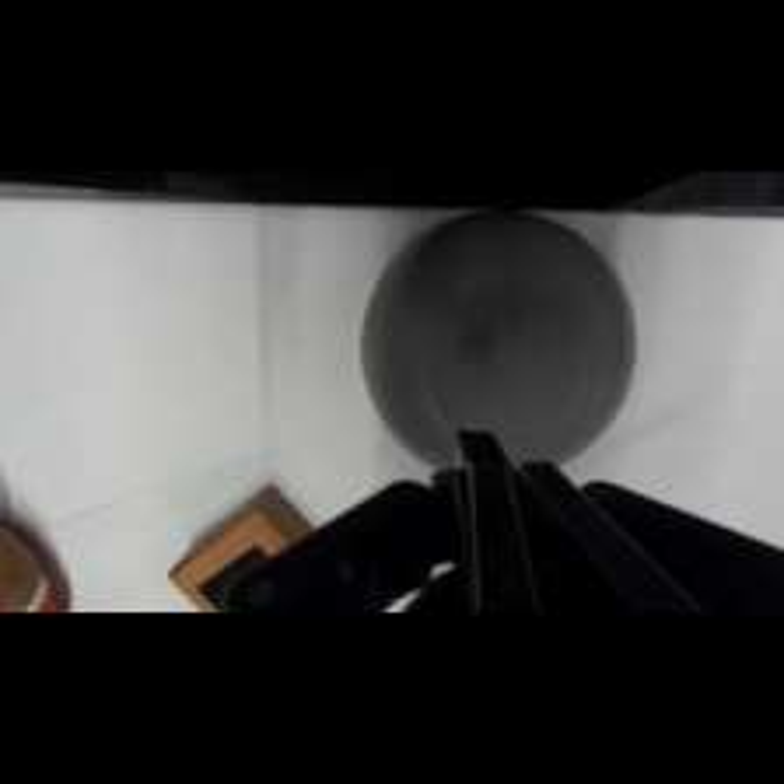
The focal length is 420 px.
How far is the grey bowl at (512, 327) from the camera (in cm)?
23.6
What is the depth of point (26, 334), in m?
0.30
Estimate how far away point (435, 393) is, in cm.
23.4
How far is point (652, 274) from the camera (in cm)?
26.5
